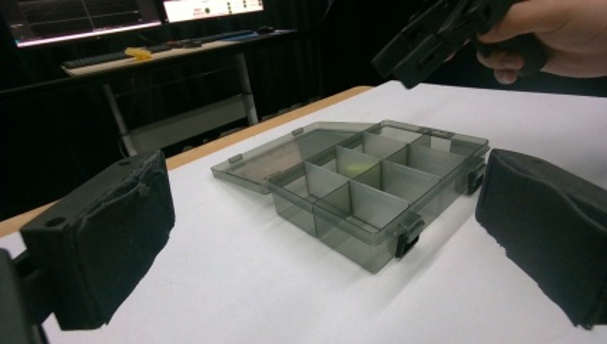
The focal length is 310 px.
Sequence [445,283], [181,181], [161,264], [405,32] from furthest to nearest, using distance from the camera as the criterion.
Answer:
[181,181] → [405,32] → [161,264] → [445,283]

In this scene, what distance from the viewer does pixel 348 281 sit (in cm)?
23.4

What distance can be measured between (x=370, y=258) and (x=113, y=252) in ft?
0.64

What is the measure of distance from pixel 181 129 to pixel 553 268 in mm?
1778

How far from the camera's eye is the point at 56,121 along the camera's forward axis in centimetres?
144.9

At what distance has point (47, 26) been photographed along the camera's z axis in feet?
4.05

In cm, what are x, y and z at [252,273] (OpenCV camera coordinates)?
(-4.0, 8.3, 25.3)

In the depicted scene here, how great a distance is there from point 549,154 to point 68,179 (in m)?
1.89

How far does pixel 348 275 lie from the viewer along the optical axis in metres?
0.24

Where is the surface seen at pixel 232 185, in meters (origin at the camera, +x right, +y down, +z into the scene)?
(-0.087, 0.018, 0.390)

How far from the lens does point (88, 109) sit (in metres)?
1.50

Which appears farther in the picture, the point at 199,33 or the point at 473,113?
the point at 199,33

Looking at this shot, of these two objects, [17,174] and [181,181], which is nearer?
[181,181]

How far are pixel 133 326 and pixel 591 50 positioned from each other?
41.4 cm

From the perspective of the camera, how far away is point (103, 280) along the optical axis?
0.209 ft

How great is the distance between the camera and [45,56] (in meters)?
1.28

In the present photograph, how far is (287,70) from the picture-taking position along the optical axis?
6.795ft
